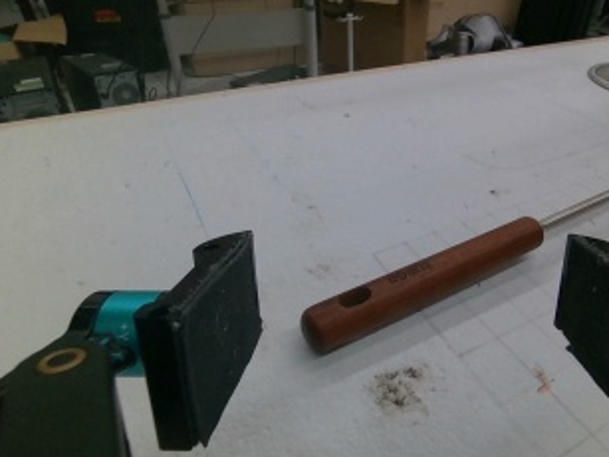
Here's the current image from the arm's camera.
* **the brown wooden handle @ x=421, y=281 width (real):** 2cm
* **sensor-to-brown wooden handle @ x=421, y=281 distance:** 18cm
